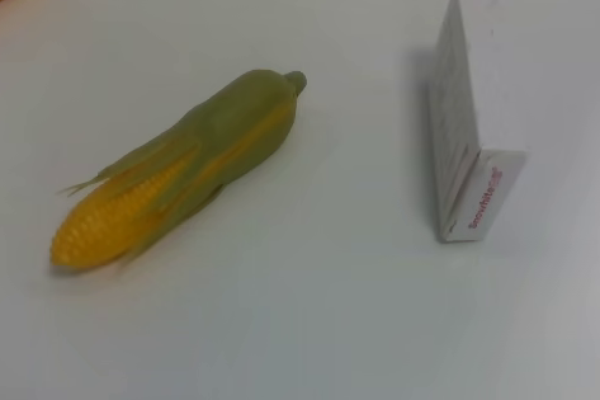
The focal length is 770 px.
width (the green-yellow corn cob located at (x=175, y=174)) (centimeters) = 4.8
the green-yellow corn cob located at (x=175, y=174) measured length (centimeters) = 18.8
